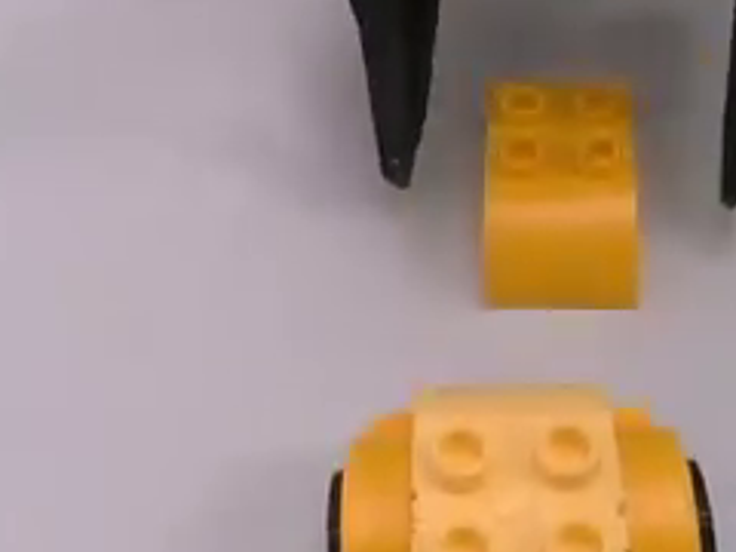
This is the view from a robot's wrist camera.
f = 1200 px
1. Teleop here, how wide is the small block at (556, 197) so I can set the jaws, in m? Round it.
That'd be about 0.03 m.
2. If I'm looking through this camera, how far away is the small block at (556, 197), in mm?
245 mm or so.
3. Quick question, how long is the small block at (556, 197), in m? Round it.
0.05 m, roughly.
